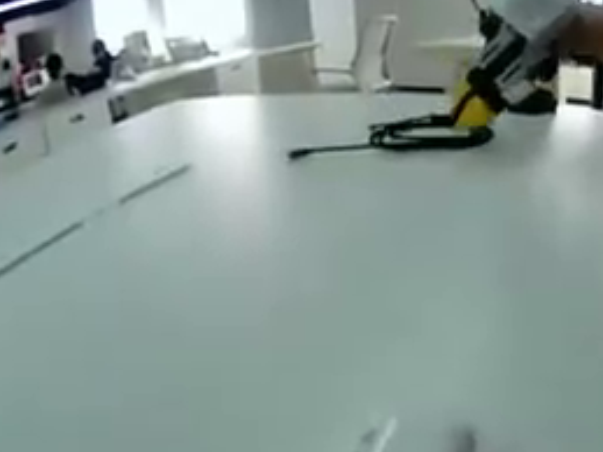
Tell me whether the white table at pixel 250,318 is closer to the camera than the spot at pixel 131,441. No.
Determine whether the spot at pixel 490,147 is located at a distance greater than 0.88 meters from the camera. No.
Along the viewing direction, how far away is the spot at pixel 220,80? About 310.9 centimeters.
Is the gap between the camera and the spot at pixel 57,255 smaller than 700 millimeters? Yes.
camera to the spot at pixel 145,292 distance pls About 33.6 centimeters.
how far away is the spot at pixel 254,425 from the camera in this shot About 20.4 centimeters.
